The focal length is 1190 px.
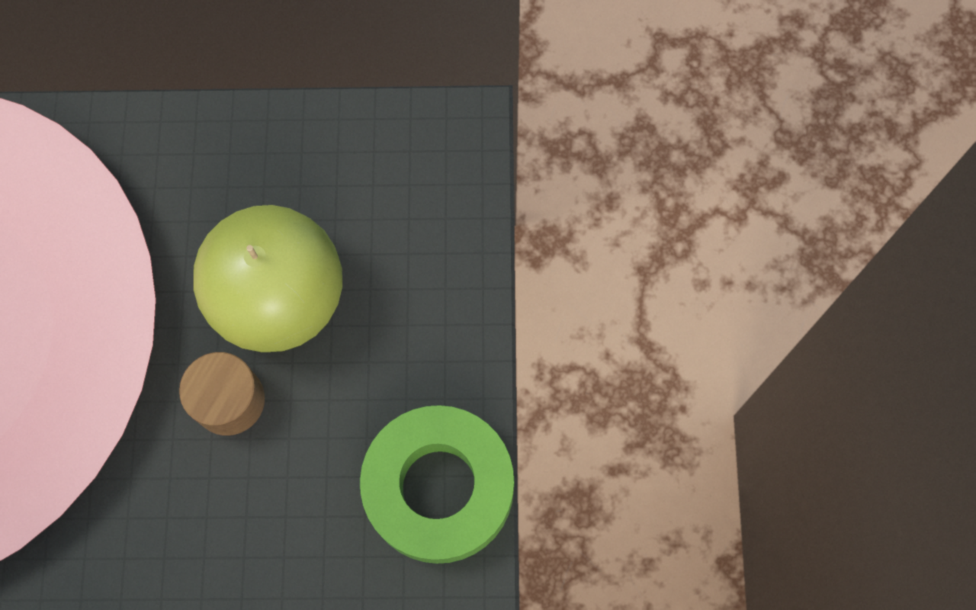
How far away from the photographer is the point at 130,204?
0.542 metres

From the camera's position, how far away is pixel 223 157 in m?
0.568

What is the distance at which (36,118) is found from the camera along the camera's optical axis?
1.823ft

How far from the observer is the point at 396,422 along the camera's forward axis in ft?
1.671

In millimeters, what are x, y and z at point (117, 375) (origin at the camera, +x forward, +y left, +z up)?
(521, 162, -31)

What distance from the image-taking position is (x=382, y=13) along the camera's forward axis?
3.236 feet

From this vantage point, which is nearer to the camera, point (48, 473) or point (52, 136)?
point (48, 473)

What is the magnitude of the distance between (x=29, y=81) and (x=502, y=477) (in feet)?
2.571

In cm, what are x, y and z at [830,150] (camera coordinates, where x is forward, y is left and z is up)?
(148.2, -42.7, 19.2)

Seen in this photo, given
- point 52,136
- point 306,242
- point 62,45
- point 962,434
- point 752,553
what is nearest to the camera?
point 306,242

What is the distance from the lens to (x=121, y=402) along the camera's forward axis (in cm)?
51.6

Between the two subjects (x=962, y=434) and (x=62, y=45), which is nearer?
(x=962, y=434)

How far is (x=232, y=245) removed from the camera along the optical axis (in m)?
0.493

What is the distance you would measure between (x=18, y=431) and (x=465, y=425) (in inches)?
7.79

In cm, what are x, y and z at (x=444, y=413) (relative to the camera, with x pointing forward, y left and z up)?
(51.0, 1.8, -4.7)

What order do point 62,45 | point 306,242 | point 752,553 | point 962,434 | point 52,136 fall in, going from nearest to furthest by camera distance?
1. point 306,242
2. point 52,136
3. point 962,434
4. point 62,45
5. point 752,553

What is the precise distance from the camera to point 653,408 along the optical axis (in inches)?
54.71

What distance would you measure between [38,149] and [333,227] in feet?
0.466

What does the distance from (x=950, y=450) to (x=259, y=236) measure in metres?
0.444

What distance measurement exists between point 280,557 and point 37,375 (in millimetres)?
138

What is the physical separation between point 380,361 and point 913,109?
1155 millimetres

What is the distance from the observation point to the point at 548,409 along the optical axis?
4.564ft
